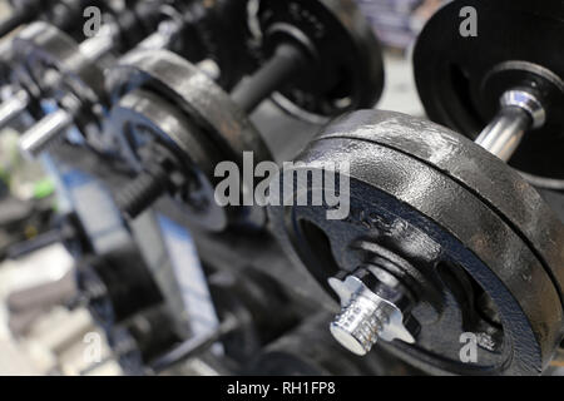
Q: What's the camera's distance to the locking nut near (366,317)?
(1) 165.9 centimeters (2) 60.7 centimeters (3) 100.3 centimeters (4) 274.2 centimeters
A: 2
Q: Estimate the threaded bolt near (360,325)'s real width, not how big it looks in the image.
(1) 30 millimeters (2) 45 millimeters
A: 1
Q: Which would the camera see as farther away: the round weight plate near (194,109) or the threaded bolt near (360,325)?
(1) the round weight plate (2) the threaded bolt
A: 1
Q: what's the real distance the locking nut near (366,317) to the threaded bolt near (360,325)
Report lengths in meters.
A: 0.007 meters
